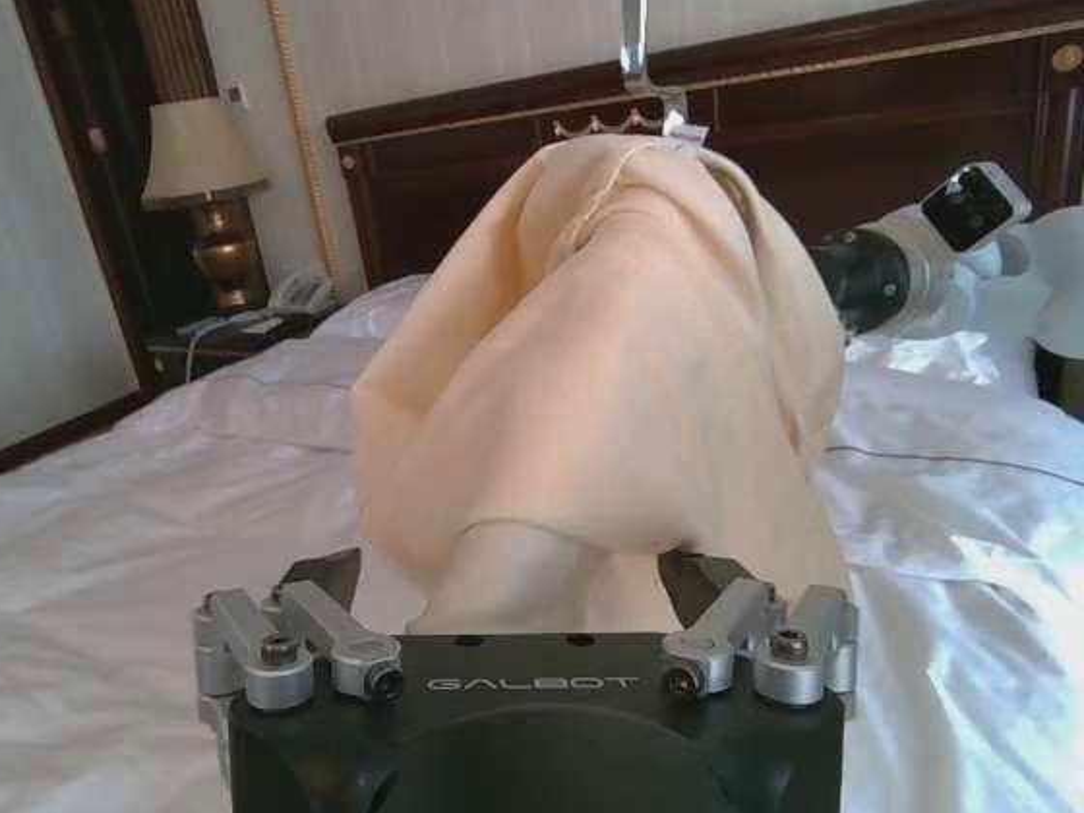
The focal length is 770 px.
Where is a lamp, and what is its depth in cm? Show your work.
Position in the image: (204, 171)
Edge pixels: (197, 266), (211, 98)
Size in the image = √((211 - 197)² + (266 - 98)²) = 169 px
True size ≈ 56.7 cm
Distance from the camera = focal length × true size / size in the image = 770 × 56.7 / 169 = 258.3 cm
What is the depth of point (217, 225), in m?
2.672
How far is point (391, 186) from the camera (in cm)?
241.4
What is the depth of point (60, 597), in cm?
106.0
